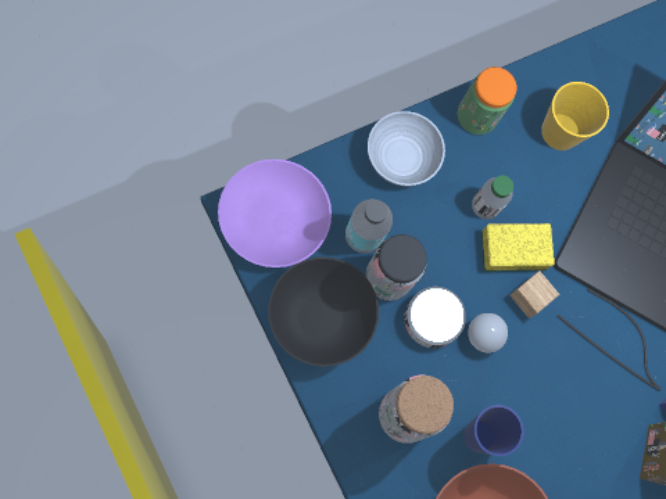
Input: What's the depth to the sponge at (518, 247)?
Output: It's about 1.52 m away.
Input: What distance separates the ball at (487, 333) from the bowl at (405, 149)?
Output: Straight line: 0.31 m.
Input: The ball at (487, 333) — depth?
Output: Close to 1.47 m.
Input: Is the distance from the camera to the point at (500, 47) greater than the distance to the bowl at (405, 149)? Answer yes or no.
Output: yes
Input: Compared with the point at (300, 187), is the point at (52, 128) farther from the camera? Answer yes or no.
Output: yes
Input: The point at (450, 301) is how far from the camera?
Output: 1.50 m.
